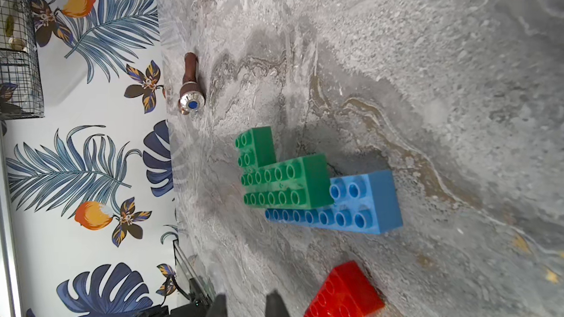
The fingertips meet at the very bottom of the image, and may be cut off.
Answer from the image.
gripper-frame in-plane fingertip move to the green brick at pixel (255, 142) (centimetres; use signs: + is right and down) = (0.2, 2.0)
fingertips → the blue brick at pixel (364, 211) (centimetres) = 9.5
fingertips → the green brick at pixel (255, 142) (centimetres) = 16.0
